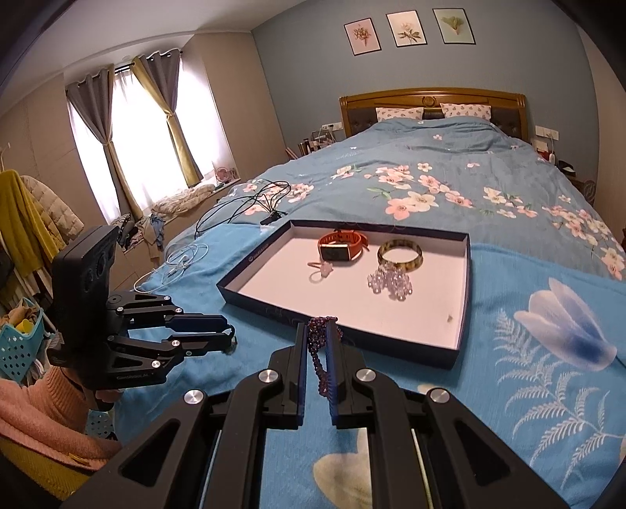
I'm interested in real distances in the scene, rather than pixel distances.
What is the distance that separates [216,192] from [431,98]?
2.238 m

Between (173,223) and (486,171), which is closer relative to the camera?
(486,171)

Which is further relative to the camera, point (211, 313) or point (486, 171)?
point (486, 171)

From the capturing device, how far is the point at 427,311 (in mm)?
231

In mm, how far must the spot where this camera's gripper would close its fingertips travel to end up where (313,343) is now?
4

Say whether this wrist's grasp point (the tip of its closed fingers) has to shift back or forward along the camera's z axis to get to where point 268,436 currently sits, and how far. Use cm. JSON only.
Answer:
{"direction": "forward", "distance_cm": 3.7}

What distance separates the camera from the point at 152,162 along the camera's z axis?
1.884 metres

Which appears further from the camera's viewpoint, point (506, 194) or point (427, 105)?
point (427, 105)

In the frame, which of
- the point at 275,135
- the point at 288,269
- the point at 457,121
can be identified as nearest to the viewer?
the point at 288,269

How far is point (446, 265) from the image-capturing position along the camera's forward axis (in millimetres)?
277

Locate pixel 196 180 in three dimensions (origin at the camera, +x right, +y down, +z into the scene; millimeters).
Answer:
(-1285, -984, 2261)

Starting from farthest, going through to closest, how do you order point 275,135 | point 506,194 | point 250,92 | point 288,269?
point 275,135
point 250,92
point 506,194
point 288,269

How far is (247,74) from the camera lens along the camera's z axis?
202.3 centimetres

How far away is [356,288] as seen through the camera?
288 millimetres

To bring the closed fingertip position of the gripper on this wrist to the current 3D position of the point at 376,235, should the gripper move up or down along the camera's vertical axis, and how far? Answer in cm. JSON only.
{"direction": "up", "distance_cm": 8.9}

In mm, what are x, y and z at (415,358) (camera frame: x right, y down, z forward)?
(88, 76, 185)

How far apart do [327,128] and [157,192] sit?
6.432 ft

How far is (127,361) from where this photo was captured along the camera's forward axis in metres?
0.131

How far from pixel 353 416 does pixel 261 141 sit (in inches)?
116.59

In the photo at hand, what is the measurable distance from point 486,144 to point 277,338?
1.680 meters

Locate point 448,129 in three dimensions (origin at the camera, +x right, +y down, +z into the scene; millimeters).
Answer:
(979, -1037, 1327)

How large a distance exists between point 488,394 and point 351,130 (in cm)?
251.8

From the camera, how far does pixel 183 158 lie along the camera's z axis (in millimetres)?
2086

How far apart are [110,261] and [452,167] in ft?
3.536

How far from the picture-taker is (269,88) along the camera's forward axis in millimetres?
2318

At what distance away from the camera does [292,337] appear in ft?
0.825

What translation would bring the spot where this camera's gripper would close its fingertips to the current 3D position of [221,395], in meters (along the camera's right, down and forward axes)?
(-0.034, 0.008, -0.056)
